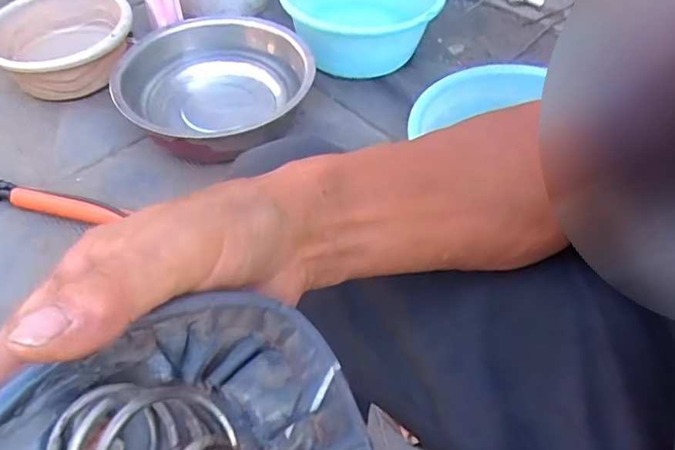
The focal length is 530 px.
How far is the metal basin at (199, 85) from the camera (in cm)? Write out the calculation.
Opposite edges: (111, 76), (315, 75)
Physical span ≈ 40.5 cm
Span in the image = √((315 − 111)² + (76 − 75)²) = 204 px
Distance from the camera = focal length × physical span / span in the image = 530 × 40.5 / 204 = 105.2 cm
